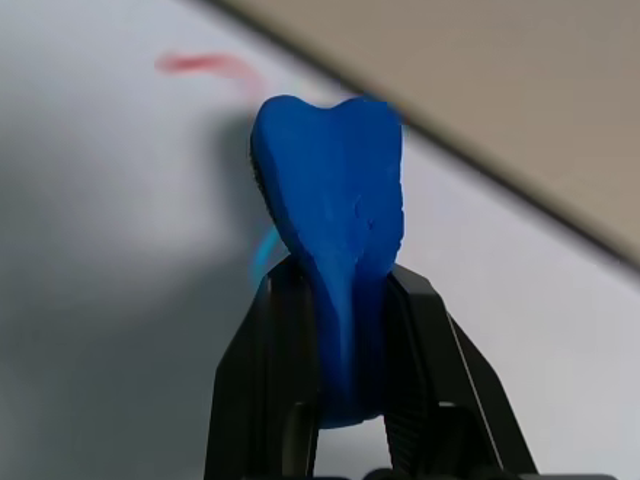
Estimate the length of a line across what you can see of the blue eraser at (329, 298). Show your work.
Physical size ≈ 6.8 cm
Edges: (326, 110), (332, 427)
Size in pixels = √((332 − 326)² + (427 − 110)²) = 317 px
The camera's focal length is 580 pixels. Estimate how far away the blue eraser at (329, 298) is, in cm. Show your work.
Distance = focal length × physical size ÷ size in pixels = 580 × 6.8 ÷ 317 = 12.4 cm
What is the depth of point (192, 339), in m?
0.174
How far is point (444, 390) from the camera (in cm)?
8.6
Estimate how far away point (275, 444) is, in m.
0.076
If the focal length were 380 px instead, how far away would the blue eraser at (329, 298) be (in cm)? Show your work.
Distance = focal length × physical size ÷ size in pixels = 380 × 6.8 ÷ 317 = 8.2 cm
